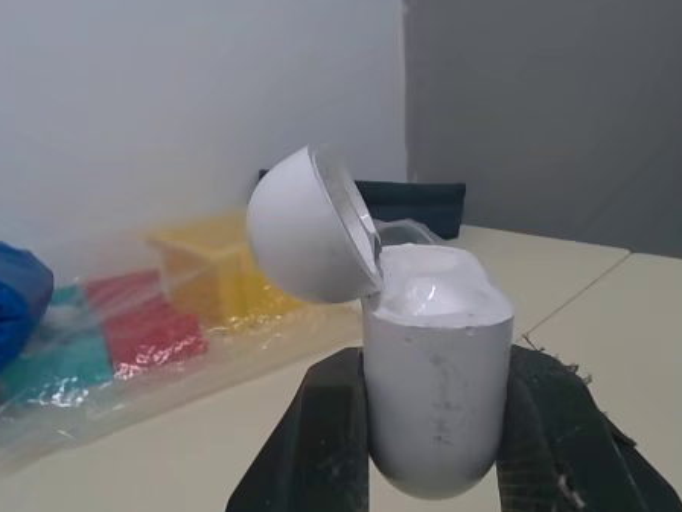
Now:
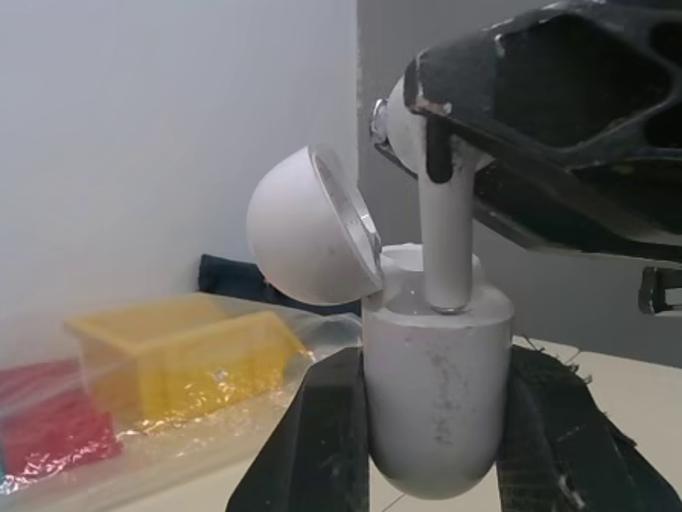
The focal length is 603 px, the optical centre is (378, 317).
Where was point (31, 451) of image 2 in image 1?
[139, 343]
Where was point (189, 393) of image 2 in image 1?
[268, 294]
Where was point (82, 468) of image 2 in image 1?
[183, 358]
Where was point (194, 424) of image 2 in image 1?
[275, 320]
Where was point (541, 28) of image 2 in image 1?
moved
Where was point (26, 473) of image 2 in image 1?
[138, 362]
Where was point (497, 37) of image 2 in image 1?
moved
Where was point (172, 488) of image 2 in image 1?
[261, 376]
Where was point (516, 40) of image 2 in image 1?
moved
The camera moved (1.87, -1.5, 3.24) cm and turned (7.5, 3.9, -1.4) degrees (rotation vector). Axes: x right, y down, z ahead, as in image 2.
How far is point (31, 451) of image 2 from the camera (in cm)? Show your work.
Same point in image 1: (139, 343)
Lens distortion: small
Without the rotation = (139, 343) rotated by (-7.5, -3.9, 1.4) degrees = (85, 418)
Shift in x = 85 - 31 = 54 px
Pixels from centre = 85 - 378 = -293 px
Depth = (focal length · move right - pixels from centre · move ahead) / shift = (603 · 1.87 - (-293) · 3.24) / 54 = (1127.61 - (-949.32)) / 54 = 2076.93 / 54 = 38.5 cm
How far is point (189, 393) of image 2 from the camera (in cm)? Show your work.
Same point in image 1: (268, 294)
Lens distortion: small
Without the rotation = (268, 294) rotated by (-7.5, -3.9, 1.4) degrees = (224, 370)
Shift in x = 224 - 189 = 35 px
Pixels from centre = 224 - 378 = -154 px
Depth = (focal length · move right - pixels from centre · move ahead) / shift = (603 · 1.87 - (-154) · 3.24) / 35 = (1127.61 - (-498.96)) / 35 = 1626.57 / 35 = 46.5 cm
